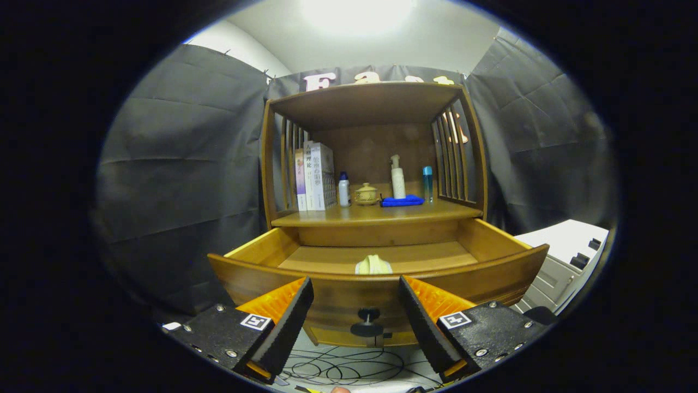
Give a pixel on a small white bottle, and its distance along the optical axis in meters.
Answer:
(343, 191), 0.609 meters

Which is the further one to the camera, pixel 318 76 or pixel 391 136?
pixel 318 76

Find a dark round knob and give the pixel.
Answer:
(367, 316)

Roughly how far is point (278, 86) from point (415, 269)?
1692mm

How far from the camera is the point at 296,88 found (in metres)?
1.108

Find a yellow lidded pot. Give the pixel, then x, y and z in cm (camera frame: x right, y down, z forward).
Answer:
[366,195], at (3.9, -3.1, 60.3)

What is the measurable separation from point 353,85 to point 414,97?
0.608 feet

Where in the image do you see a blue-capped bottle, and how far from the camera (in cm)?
[428,183], 59.5 cm

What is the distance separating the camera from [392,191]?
2.335 feet

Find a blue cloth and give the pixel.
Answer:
[402, 201]

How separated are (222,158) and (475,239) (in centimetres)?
120.1

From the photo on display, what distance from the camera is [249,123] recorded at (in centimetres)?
96.2

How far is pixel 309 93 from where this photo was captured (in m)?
0.368

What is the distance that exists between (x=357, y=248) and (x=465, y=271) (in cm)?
36.7

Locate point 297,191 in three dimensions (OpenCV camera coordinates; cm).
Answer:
(-19.3, -4.8, 58.2)

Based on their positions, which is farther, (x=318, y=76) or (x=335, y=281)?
(x=318, y=76)

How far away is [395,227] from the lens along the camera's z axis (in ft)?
1.566

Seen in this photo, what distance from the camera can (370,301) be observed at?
16.4 cm

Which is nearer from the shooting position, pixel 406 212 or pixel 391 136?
pixel 406 212

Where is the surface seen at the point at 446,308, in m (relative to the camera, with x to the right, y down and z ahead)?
(0.056, 0.073, 0.080)

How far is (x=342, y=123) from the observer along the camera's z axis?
0.631m

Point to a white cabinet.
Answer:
[567,262]

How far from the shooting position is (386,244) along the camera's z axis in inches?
19.35
